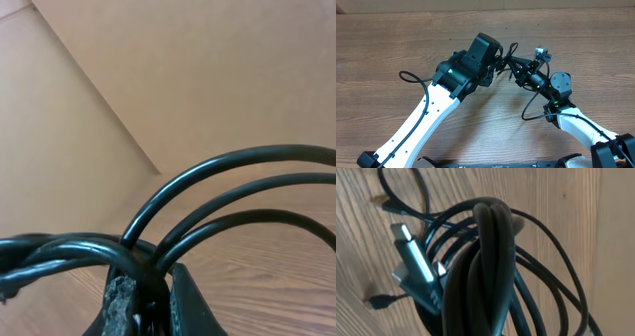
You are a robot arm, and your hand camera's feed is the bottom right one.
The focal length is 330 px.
* **true distance point (538, 219) to point (481, 271):** 47 centimetres
* **point (454, 204) / point (617, 284) distance:** 48 centimetres
* **point (439, 174) ↔ point (570, 306) distance:** 53 centimetres
* **deeper object, point (379, 199) vs point (570, 306):** point (570, 306)
* **closest to lens, point (617, 284) or point (439, 174):** point (439, 174)
* **depth to point (481, 271):** 9 centimetres
* **farther object (point (538, 219) | point (454, 204)):** point (538, 219)
